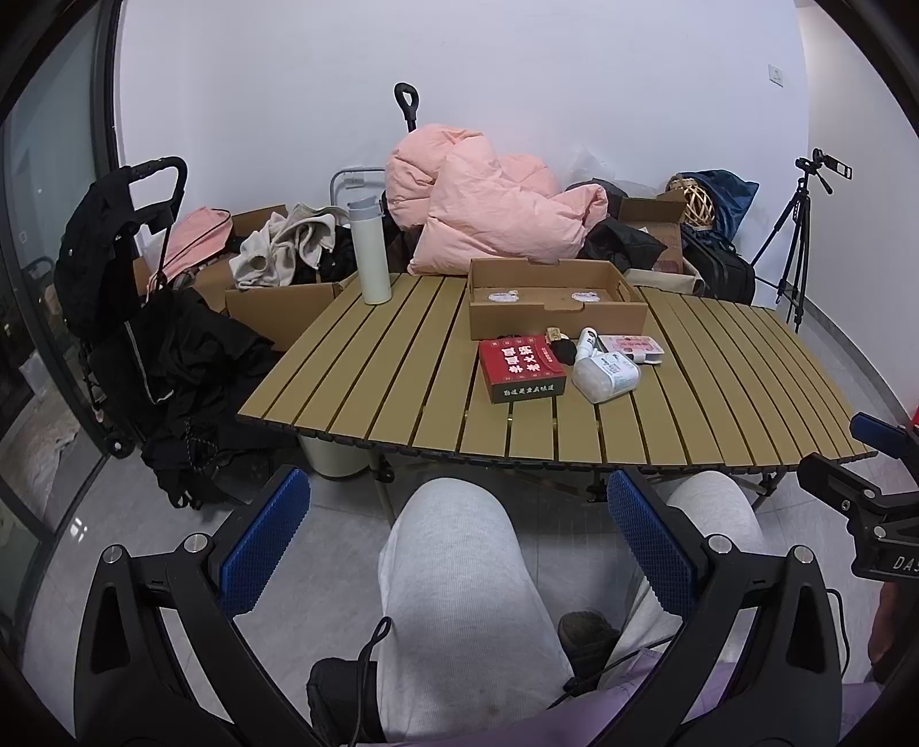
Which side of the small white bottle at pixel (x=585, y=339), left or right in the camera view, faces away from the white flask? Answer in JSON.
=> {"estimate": "right"}
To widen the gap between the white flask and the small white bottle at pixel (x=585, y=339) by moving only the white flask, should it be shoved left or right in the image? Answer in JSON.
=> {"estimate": "left"}
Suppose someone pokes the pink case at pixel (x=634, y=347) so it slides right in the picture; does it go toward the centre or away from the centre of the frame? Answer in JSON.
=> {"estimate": "away from the centre"}
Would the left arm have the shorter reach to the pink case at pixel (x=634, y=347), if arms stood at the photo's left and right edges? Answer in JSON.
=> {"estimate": "no"}
